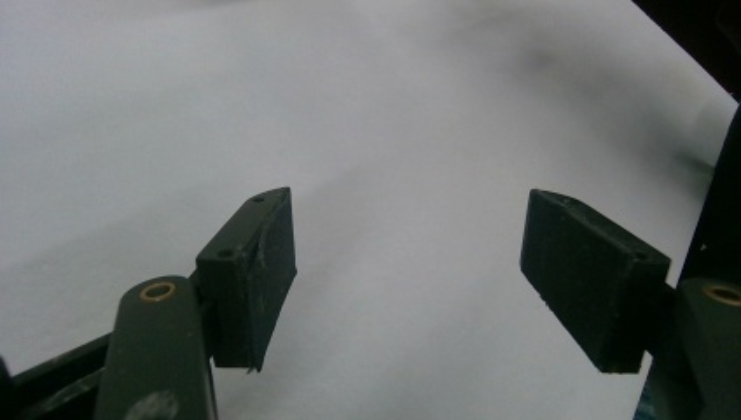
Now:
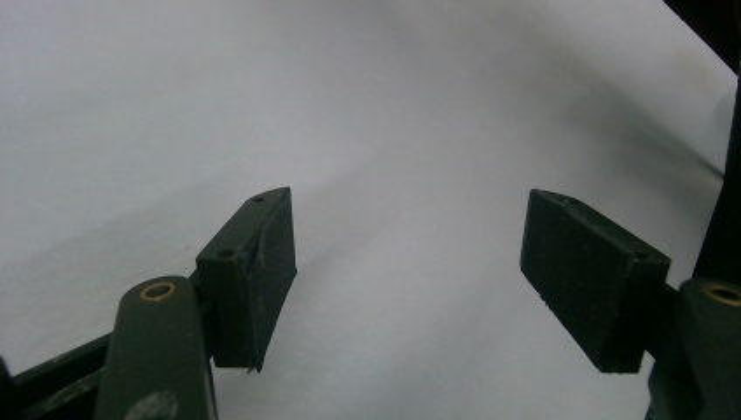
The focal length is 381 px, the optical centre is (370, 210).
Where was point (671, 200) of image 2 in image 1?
[661, 201]
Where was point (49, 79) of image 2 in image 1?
out of view
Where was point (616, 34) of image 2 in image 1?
[600, 38]
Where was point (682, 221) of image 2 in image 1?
[672, 222]
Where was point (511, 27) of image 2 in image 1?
[495, 33]
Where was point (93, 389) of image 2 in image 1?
on the gripper
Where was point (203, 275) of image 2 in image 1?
on the gripper
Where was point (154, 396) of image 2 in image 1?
on the gripper
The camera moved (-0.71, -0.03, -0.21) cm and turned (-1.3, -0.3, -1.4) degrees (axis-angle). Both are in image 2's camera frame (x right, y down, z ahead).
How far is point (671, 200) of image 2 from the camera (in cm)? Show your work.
Match in image 1: (661, 201)
Lens distortion: small
With the camera's turn undone = (661, 201) rotated by (1.3, 0.3, 1.4) degrees = (665, 199)
Shift in x = 665 - 671 = -6 px, too small to triangulate
Estimated depth ≈ 27.6 cm
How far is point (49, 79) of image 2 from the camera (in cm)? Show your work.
Match in image 1: out of view, so can't triangulate
Estimated depth ≈ 13.7 cm
